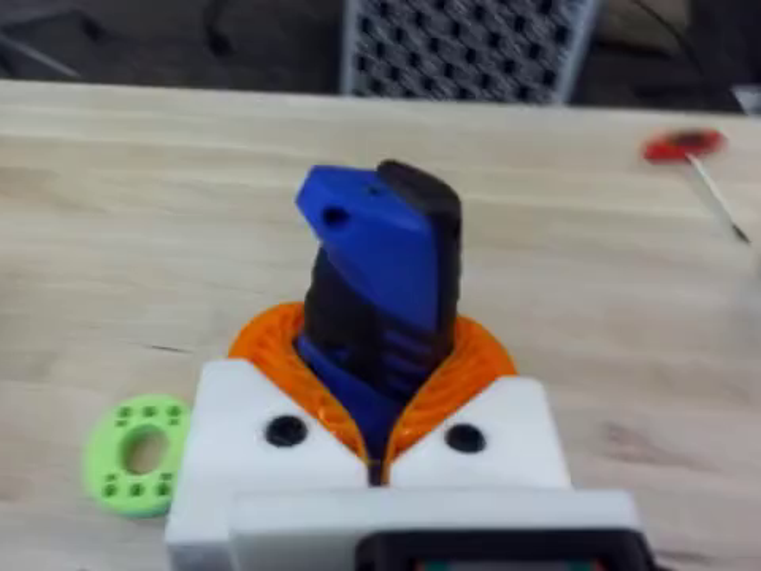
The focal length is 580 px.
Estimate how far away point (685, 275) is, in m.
0.509
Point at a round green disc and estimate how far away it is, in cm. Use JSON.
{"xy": [152, 414], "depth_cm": 45.2}
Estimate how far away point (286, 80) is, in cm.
197.5
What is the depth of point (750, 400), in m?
0.447
